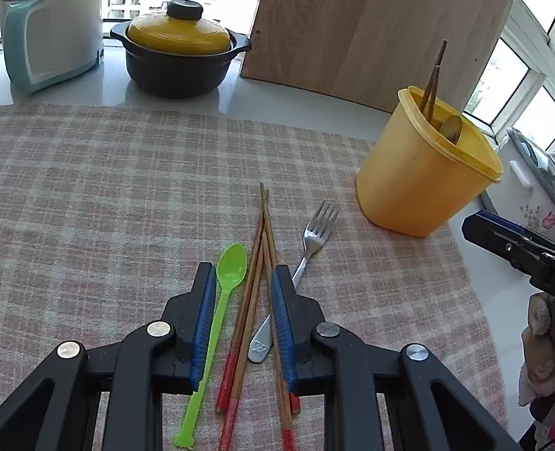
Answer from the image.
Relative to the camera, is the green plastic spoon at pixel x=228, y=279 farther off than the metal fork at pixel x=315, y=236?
no
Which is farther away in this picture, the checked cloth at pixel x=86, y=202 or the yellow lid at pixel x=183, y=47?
the yellow lid
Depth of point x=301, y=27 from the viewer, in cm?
40.0 cm
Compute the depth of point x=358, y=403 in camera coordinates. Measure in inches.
2.2 in
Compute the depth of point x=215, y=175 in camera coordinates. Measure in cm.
30.6 cm
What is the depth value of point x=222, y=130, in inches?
13.8 in
